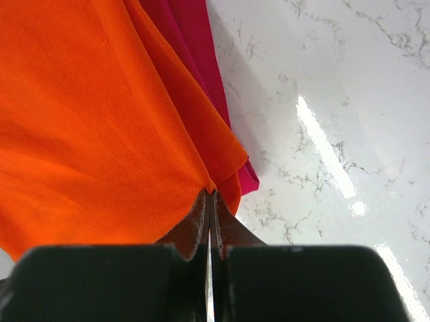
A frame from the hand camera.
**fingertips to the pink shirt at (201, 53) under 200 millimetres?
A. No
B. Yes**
B

